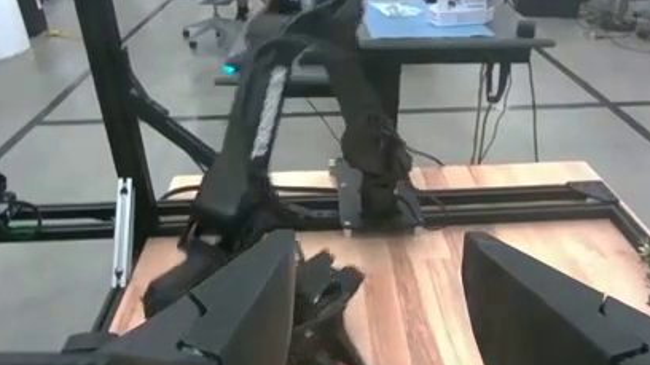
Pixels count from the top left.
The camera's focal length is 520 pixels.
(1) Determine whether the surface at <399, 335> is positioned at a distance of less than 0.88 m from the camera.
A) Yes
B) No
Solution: A)
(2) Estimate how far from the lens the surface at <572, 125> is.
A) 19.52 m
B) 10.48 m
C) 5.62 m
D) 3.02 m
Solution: D)
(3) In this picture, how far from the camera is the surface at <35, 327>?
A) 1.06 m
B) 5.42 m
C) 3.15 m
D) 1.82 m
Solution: D)
